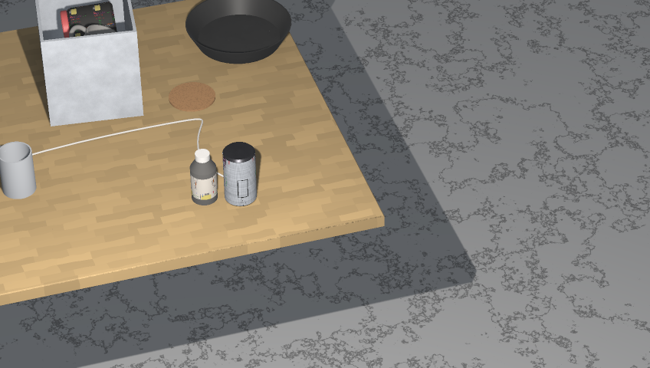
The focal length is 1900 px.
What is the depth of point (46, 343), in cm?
490.4
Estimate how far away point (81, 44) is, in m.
3.96
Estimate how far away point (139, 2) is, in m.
6.10
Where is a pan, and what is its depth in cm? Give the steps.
Pixel: (238, 29)
Edge pixels: (187, 31), (288, 31)
Span in pixels = 288 − 187 = 101 px
Physical span ≈ 22.9 cm
Depth = focal length × physical span ÷ span in pixels = 1900 × 22.9 ÷ 101 = 430.8 cm
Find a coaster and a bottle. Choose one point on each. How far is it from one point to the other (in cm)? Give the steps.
Coaster: at (192, 96), depth ≈ 415.0 cm
Bottle: at (203, 179), depth ≈ 382.9 cm
Gap across the image ≈ 18.5 cm
Depth gap = 415.0 − 382.9 = 32.1 cm
Straight-line distance = √(gap across the image² + depth gap²) = √(18.5² + 32.1²) = 37.0 cm
